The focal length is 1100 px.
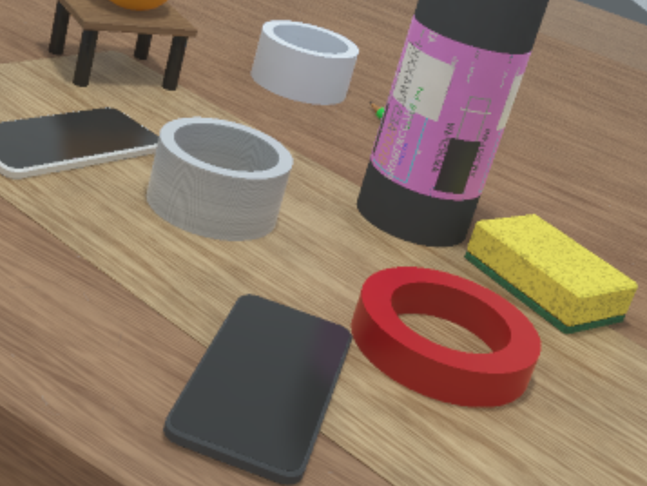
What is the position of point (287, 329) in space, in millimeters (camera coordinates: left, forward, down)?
(22, 651, 50)

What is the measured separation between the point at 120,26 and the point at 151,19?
0.128ft

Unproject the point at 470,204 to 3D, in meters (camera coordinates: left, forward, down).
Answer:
(-0.108, 0.817, -0.029)

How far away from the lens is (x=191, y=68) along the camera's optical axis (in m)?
1.03

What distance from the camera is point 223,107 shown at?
95.7 cm

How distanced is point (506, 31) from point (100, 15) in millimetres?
352

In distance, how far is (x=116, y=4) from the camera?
0.93 meters

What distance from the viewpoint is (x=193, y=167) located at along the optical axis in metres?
0.72

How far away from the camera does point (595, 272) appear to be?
77.8 centimetres

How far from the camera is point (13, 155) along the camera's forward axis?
0.75 meters

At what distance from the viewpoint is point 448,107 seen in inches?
30.25

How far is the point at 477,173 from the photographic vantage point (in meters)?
0.80
